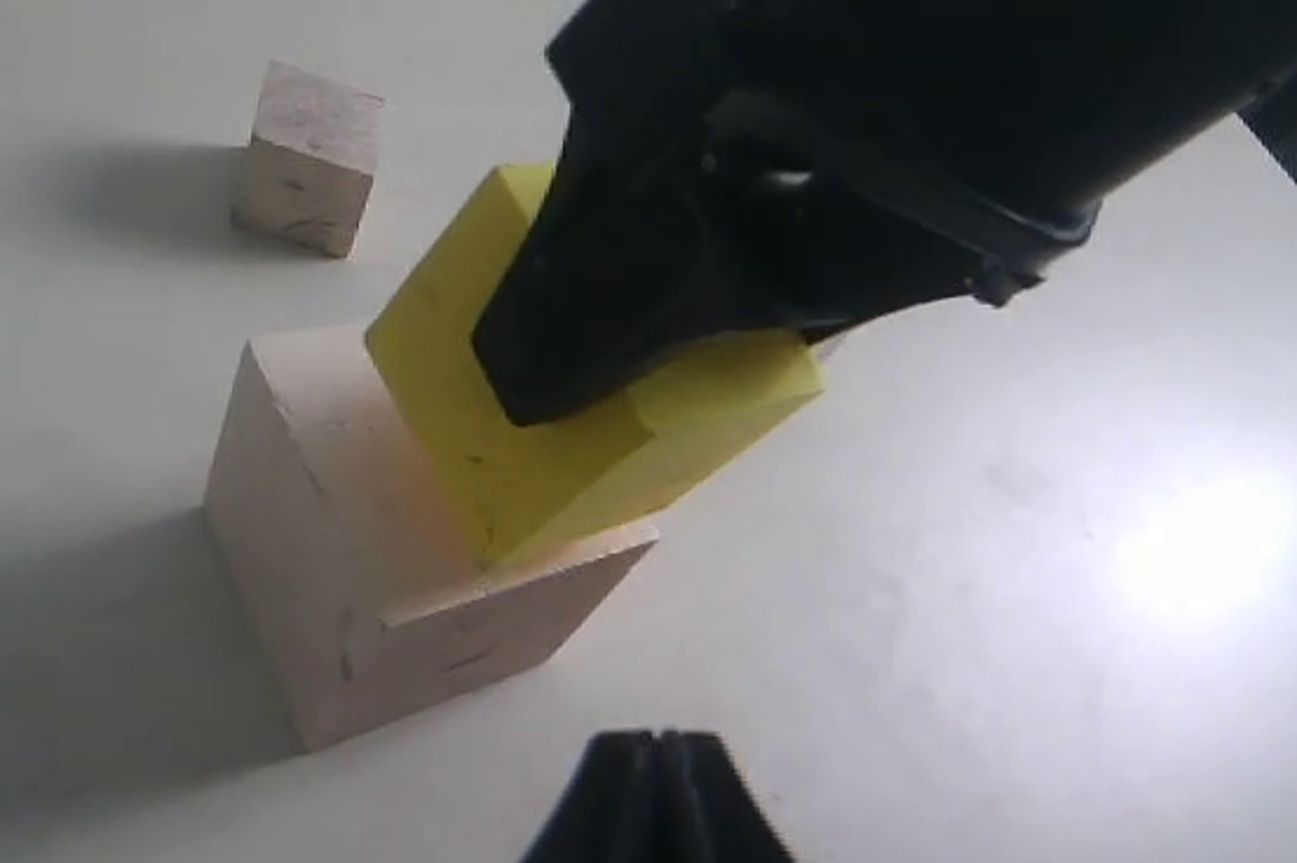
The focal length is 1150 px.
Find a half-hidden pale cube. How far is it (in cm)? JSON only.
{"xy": [381, 615], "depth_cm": 24.9}
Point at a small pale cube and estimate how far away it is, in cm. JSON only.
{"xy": [313, 153], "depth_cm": 36.4}
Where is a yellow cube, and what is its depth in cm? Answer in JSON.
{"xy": [535, 486], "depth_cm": 22.7}
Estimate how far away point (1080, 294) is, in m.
0.606
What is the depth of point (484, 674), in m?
0.326
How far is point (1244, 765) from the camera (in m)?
0.472
